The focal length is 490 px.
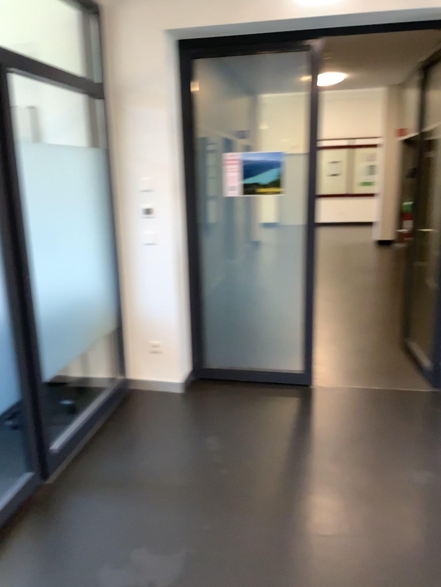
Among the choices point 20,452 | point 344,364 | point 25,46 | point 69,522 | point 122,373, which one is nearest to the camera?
point 69,522

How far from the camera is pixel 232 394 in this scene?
3592mm

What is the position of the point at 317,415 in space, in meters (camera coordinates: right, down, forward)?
(0.64, 0.84, 3.22)

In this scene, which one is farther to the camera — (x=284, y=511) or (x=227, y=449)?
(x=227, y=449)

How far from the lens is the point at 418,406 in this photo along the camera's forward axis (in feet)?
10.8

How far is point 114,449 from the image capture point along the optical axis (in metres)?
2.87

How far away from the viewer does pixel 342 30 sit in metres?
2.96

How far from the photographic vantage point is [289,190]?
342cm

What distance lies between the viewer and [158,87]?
128 inches

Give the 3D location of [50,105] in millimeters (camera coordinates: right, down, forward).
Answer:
(-1104, -1188, 3219)

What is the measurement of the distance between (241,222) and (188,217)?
15.1 inches

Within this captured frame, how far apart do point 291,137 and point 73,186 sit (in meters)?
1.48

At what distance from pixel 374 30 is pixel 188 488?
2827 mm

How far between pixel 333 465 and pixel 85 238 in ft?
6.61

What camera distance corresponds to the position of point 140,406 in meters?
3.43

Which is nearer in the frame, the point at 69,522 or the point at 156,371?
the point at 69,522

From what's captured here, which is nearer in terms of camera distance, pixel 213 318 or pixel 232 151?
pixel 232 151

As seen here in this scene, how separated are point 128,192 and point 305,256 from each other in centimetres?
131

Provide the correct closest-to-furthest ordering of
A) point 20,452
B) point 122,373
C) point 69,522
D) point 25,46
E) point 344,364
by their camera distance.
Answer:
point 69,522 < point 20,452 < point 25,46 < point 122,373 < point 344,364

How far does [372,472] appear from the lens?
2592 mm

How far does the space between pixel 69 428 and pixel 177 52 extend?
2.50 metres

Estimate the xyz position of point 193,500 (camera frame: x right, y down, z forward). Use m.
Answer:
(-0.13, 1.05, 2.43)

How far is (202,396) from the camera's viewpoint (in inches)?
140
